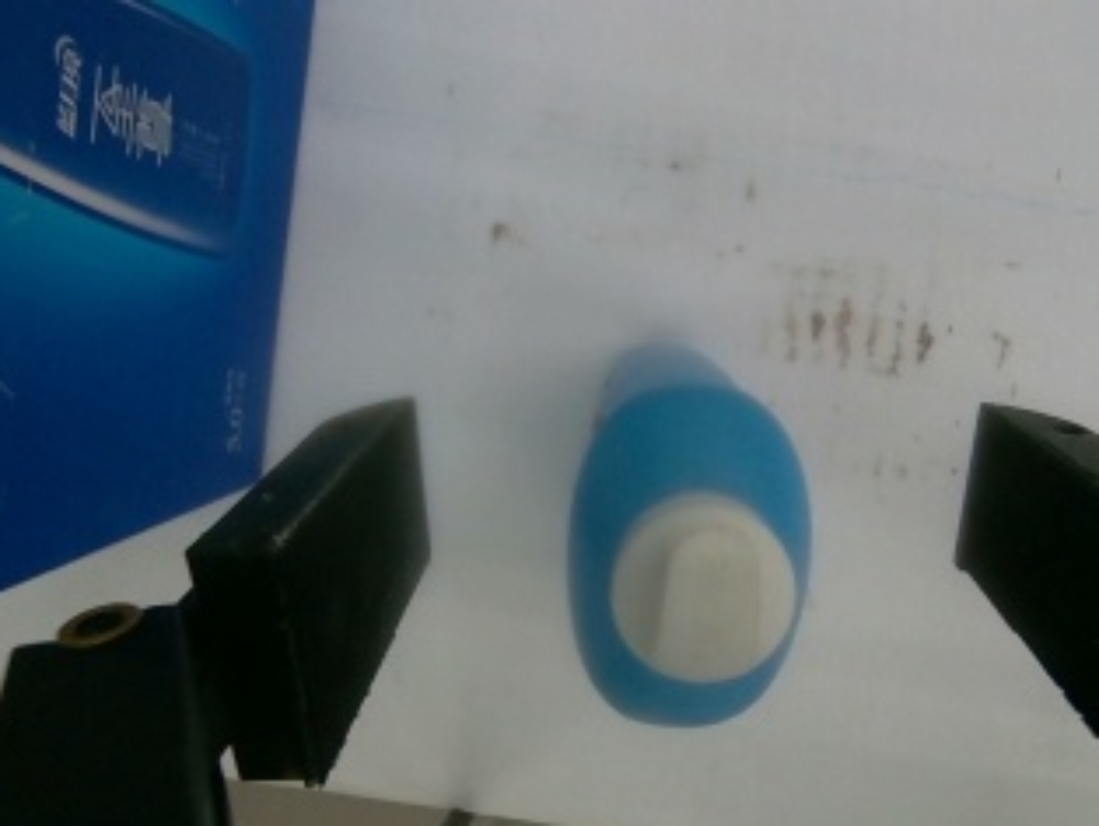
Q1. Compared to 1.9 cm, is the white cap wider? Answer yes or no.
A1. Yes

Q2. I need to know which of the blue bottle located at <687, 530> and the blue box is farther from the camera.
A2. The blue box

